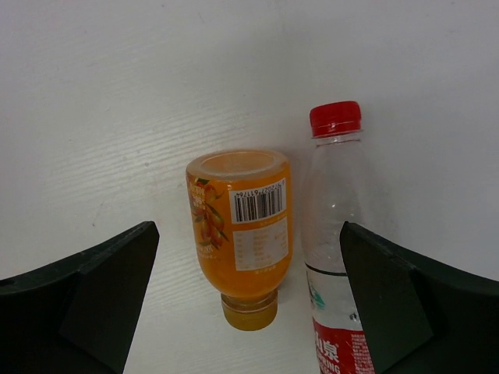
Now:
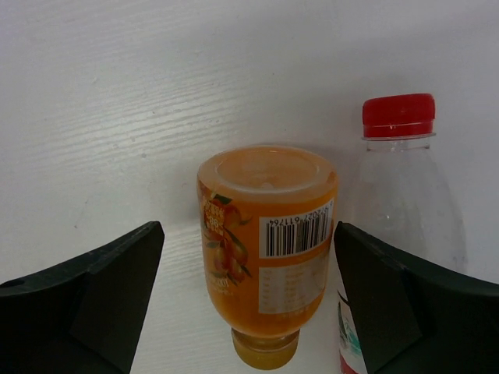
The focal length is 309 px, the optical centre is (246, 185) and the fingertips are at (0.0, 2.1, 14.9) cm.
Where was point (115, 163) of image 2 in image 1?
[124, 171]
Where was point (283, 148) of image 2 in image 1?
[252, 150]
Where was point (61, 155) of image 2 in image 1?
[82, 167]
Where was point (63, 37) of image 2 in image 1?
[84, 78]
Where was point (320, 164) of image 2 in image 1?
[277, 156]
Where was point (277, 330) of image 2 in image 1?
[254, 289]
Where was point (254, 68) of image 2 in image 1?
[229, 92]
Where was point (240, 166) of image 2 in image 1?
[218, 161]
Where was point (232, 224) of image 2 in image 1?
[211, 199]
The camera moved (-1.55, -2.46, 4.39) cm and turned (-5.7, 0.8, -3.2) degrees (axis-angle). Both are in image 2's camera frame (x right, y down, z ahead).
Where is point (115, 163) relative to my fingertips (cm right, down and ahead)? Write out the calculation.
Same point in image 1: (124, 171)
Lens distortion: small
With the camera's turn undone = (124, 171) rotated by (5.7, -0.8, 3.2) degrees = (120, 133)
Shift in y = 133 - 163 = -30 px
Pixels from centre = 133 - 185 = -52 px
Depth = (focal length * move down - pixels from centre * move ahead) / shift = (309 * (-2.46) - (-52) * 4.39) / (-30) = (-760.14 - (-228.28)) / (-30) = -531.86 / (-30) = 17.7 cm
Right of the camera = (x - centre x) * depth / focal length = (115 - 246) * 17.7 / 309 = -7.5 cm
Down from the camera = (y - centre y) * depth / focal length = (163 - 185) * 17.7 / 309 = -1.3 cm
From the fingertips = (right, down, depth) - fingertips = (-7.5, -1.3, 17.7) - (0.0, 2.1, 14.9) = (-7.5, -3.4, 2.8) cm
Between the fingers? no
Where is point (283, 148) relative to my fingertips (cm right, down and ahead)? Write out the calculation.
Same point in image 1: (252, 150)
Lens distortion: small
With the camera's turn undone = (252, 150) rotated by (5.7, -0.8, 3.2) degrees = (251, 119)
Shift in x = 251 - 283 = -32 px
Pixels from centre = 251 - 246 = 5 px
Depth = (focal length * move right - pixels from centre * move ahead) / shift = (309 * (-1.55) - 5 * 4.39) / (-32) = (-478.95 - 21.95) / (-32) = -500.9 / (-32) = 15.7 cm
Right of the camera = (x - centre x) * depth / focal length = (283 - 246) * 15.7 / 309 = 1.9 cm
Down from the camera = (y - centre y) * depth / focal length = (148 - 185) * 15.7 / 309 = -1.9 cm
From the fingertips = (right, down, depth) - fingertips = (1.9, -1.9, 15.7) - (0.0, 2.1, 14.9) = (1.9, -4.0, 0.8) cm
Between the fingers? no
